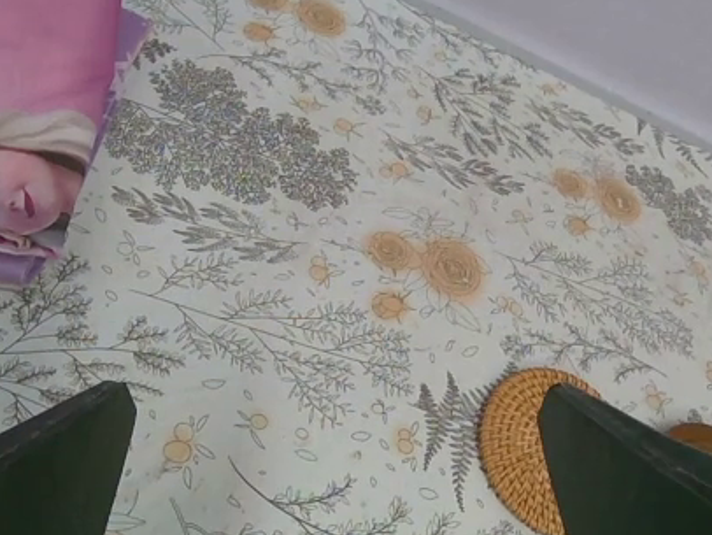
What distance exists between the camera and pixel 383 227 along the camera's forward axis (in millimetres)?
426

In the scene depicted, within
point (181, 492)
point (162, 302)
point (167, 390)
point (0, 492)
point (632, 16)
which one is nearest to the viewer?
point (0, 492)

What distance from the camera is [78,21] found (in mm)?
381

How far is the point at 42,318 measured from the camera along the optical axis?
324mm

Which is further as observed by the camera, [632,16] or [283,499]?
[632,16]

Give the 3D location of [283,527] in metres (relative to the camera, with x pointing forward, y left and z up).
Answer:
(0.309, 0.034, -0.121)

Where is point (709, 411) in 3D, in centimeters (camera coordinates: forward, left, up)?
(43.6, -23.0, -9.3)

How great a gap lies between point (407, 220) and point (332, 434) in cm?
15.5

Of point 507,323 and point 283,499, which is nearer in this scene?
point 283,499

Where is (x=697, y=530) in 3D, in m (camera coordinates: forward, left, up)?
(0.085, -0.044, -0.034)

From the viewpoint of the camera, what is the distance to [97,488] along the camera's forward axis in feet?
0.423

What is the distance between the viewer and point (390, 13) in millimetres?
543

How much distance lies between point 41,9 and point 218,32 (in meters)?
0.123

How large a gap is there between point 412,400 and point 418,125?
0.685ft

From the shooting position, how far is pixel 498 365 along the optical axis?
1.311ft

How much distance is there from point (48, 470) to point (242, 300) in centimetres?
25.9

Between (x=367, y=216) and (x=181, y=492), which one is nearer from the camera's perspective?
(x=181, y=492)

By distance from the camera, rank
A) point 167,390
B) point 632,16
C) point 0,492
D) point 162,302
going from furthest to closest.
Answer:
point 632,16 > point 162,302 > point 167,390 > point 0,492

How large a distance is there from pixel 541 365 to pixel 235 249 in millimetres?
194

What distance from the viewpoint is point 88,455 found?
12.5 centimetres

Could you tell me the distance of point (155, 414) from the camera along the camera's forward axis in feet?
1.043

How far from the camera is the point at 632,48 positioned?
57.1 centimetres

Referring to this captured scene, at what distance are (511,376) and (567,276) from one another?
9.8 cm
